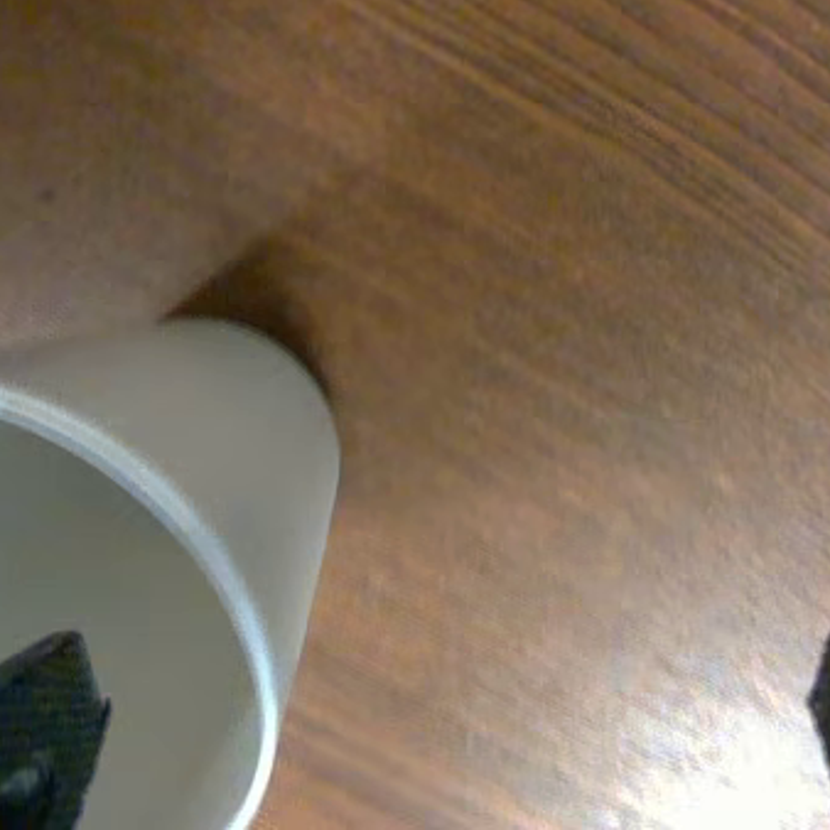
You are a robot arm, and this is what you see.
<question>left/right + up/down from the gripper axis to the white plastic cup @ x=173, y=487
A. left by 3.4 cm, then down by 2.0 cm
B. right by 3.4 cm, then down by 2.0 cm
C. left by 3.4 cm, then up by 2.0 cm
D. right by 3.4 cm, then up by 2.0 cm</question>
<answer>C. left by 3.4 cm, then up by 2.0 cm</answer>
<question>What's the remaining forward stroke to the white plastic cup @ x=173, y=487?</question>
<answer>0.9 cm</answer>
